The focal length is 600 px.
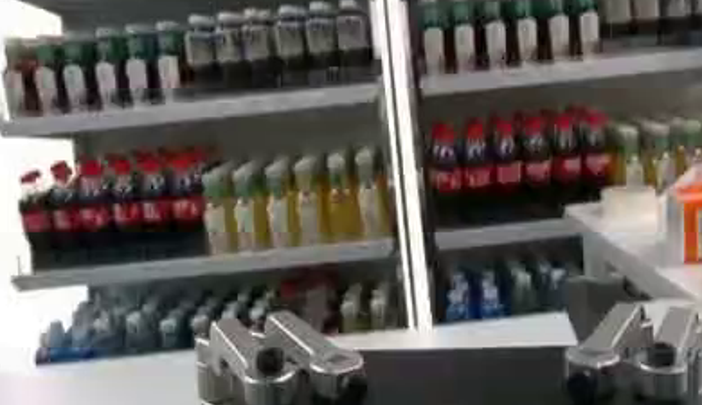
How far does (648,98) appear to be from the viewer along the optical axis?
1.565 metres

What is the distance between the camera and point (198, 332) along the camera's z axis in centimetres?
145.7

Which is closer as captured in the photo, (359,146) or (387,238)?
(387,238)

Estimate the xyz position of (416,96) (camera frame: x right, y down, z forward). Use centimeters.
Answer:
(14.1, -22.4, 124.7)

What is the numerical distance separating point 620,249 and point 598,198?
1.711 feet

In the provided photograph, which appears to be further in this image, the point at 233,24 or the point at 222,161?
the point at 222,161

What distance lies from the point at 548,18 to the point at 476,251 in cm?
60.9

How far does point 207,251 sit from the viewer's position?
1.456 m

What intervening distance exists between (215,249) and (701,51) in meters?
1.200

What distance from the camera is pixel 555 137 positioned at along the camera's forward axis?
4.360 ft

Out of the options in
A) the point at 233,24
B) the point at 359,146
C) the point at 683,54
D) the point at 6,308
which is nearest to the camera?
the point at 683,54

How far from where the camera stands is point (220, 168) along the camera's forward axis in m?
1.487

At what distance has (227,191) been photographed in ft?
4.736

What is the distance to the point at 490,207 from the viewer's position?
1.380 metres

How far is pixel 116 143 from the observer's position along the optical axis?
1.767m

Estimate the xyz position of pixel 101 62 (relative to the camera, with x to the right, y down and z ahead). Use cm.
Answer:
(-57.3, -32.7, 145.1)

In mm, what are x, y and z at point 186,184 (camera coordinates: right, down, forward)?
(-376, -44, 1442)

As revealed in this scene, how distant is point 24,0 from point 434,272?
123.9 centimetres

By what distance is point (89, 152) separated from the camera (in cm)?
179.9

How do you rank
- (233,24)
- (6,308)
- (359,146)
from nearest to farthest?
(233,24), (359,146), (6,308)

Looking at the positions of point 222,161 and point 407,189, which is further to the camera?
point 222,161

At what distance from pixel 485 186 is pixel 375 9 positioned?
46.6 centimetres

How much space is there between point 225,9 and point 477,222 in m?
0.910
